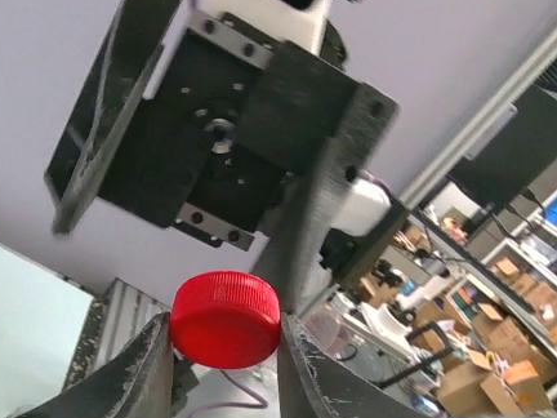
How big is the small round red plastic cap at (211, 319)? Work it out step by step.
Actual size: about 2.9 cm
Edges: (170, 319), (279, 319)
Apparent size = 279 - 170 = 109 px
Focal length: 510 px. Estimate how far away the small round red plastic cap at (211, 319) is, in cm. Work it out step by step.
Depth = focal length * actual size / apparent size = 510 * 2.9 / 109 = 13.6 cm
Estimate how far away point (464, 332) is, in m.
4.186
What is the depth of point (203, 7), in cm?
22.1
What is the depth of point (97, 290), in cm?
88.7
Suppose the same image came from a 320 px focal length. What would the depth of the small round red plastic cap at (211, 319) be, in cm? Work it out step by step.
Depth = focal length * actual size / apparent size = 320 * 2.9 / 109 = 8.5 cm
